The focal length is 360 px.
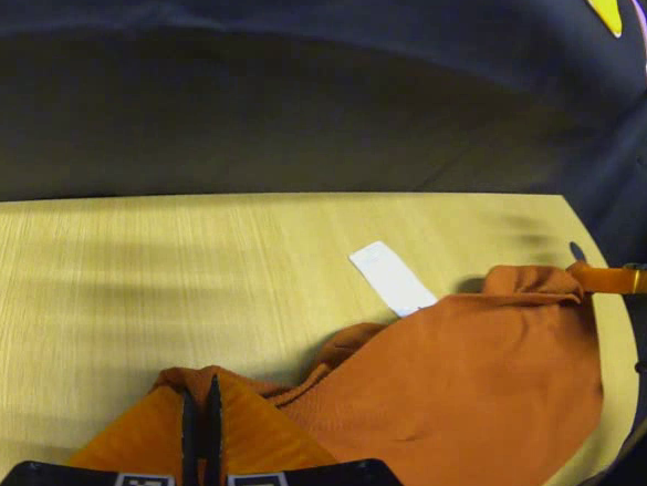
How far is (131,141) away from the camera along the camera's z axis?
202 mm

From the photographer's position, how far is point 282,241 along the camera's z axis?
1.061 ft

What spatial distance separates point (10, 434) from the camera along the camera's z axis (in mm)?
137

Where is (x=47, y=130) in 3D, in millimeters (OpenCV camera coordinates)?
(-165, -82, 158)

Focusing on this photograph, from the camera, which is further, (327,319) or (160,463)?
(327,319)

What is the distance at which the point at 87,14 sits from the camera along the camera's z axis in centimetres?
9.9

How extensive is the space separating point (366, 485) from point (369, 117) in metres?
0.241

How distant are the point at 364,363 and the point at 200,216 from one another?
7.93 inches

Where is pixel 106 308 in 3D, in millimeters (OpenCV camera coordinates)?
(-165, 61, 233)

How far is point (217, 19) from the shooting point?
0.131 metres

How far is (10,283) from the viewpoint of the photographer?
205mm

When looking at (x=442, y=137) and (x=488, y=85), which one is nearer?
(x=488, y=85)

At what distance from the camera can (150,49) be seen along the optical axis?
5.16 inches

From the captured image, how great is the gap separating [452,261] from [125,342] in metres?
0.340

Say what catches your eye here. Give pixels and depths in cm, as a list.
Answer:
- desk (80, 270): 23.9 cm
- rust-orange garment (477, 393): 25.8 cm

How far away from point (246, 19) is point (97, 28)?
0.071 meters

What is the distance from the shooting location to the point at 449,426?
0.745 ft

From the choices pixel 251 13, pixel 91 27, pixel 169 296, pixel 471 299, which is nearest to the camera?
pixel 91 27
